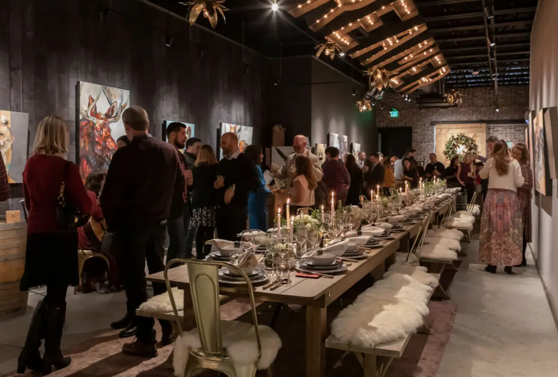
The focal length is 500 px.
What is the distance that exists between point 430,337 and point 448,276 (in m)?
2.41

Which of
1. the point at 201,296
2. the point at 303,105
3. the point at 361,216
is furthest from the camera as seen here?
the point at 303,105

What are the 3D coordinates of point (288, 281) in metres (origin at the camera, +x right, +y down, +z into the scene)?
(0.05, 0.52, 2.83)

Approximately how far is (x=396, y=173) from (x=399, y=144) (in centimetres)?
742

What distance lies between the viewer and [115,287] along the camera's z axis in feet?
18.8

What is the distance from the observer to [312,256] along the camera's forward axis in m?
3.15

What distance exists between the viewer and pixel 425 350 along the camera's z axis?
12.8 feet

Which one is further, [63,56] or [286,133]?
[286,133]

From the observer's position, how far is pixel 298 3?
6.47 metres

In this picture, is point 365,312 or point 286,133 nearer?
point 365,312

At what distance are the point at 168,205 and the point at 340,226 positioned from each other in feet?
4.48

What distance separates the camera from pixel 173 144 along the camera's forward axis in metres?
5.23

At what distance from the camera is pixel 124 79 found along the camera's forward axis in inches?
300

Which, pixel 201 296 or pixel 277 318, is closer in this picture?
pixel 201 296

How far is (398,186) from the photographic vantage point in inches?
484

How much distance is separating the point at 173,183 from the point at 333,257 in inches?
59.2

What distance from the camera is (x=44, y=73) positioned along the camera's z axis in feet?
20.7

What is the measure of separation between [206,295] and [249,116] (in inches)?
359

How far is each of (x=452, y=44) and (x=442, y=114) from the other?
694 cm

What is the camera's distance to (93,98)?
6.95 metres

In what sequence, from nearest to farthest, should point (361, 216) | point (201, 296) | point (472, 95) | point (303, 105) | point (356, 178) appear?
point (201, 296) < point (361, 216) < point (356, 178) < point (303, 105) < point (472, 95)

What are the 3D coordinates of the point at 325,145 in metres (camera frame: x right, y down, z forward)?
(1.25, -1.17, 13.63)

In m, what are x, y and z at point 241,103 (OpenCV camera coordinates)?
(-0.83, -1.86, 10.97)
